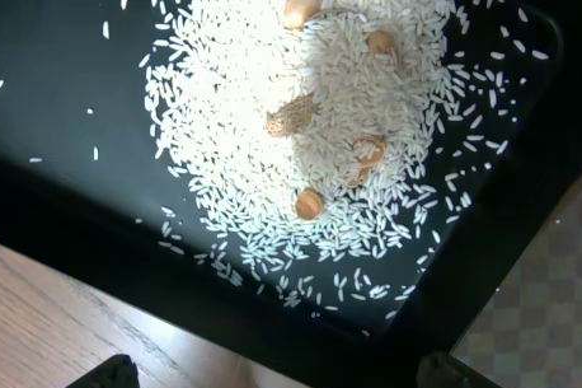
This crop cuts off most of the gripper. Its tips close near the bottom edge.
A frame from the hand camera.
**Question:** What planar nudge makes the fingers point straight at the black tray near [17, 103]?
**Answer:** Left: 12.1 cm, up: 4.1 cm

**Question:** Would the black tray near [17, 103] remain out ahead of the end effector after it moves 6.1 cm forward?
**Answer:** Yes

